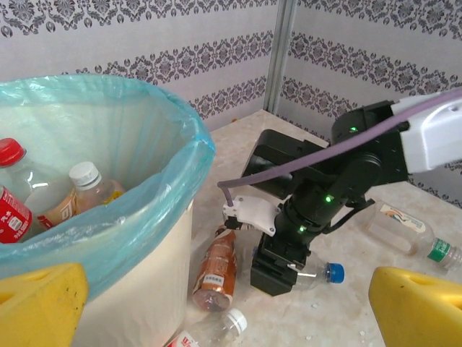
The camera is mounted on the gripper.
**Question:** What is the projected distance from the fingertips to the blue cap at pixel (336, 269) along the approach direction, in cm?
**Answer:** Around 26.8 cm

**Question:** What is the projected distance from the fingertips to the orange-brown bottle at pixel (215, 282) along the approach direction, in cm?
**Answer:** Around 21.9 cm

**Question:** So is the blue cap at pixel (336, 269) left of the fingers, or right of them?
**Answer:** Right

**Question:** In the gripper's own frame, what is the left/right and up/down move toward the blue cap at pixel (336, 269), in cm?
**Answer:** 17.1 cm right / 25.6 cm down

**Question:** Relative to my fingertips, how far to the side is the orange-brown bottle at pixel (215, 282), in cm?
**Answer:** 1.7 cm left

